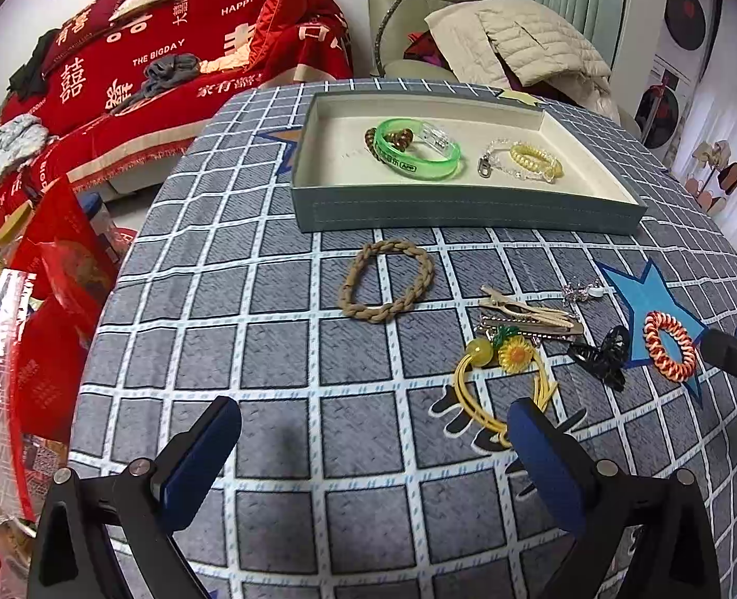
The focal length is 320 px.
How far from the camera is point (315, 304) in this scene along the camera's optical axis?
0.562ft

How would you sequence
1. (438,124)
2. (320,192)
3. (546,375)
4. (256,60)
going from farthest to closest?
(256,60), (438,124), (320,192), (546,375)

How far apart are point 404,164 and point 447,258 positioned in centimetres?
8.9

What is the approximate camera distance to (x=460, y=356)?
0.501 ft

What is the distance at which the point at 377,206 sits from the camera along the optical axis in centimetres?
19.2

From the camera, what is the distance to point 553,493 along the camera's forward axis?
6.4cm

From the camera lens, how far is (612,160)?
0.32 m

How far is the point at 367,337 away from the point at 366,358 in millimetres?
12

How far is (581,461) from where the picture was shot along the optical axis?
0.208ft

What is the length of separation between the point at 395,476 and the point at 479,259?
0.14 metres

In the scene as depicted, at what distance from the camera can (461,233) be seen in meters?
0.21

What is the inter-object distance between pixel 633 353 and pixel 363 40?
1.75m

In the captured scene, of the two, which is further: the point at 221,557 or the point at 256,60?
the point at 256,60

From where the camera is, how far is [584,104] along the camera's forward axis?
0.61 m

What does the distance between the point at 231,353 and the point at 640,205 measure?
31.8 cm

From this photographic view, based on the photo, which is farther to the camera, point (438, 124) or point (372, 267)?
point (438, 124)

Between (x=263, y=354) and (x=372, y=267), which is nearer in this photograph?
(x=263, y=354)

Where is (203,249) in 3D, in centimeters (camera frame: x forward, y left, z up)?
(19.9, 11.4, 3.5)

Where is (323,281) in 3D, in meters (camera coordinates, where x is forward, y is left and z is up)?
(0.181, 0.026, 0.010)

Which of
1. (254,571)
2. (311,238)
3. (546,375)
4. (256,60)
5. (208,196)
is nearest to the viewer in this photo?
(254,571)

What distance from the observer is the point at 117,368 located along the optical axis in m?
0.14

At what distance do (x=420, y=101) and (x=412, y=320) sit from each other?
0.29 meters

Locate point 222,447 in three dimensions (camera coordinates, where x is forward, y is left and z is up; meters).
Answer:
(0.088, 0.048, -0.048)
